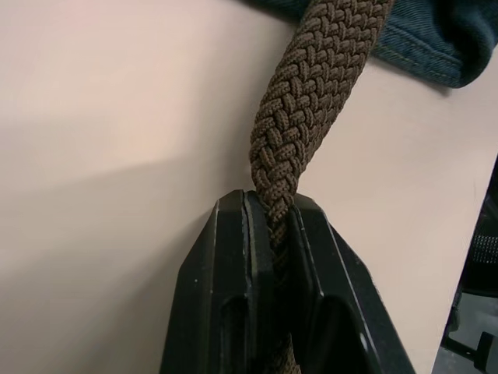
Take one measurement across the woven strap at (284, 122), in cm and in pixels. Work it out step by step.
Physical size ≈ 2.0 cm
Edge pixels: (257, 112), (323, 138)
Size in pixels = √((323 − 257)² + (138 − 112)²) = 71 px
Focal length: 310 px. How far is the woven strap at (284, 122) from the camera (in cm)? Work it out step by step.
Distance from the camera = focal length × physical size / size in pixels = 310 × 2.0 / 71 = 8.7 cm
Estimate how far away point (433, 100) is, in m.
0.18
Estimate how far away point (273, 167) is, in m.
0.08
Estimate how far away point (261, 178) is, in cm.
8.0
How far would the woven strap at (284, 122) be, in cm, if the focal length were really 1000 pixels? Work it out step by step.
Distance from the camera = focal length × physical size / size in pixels = 1000 × 2.0 / 71 = 28.2 cm
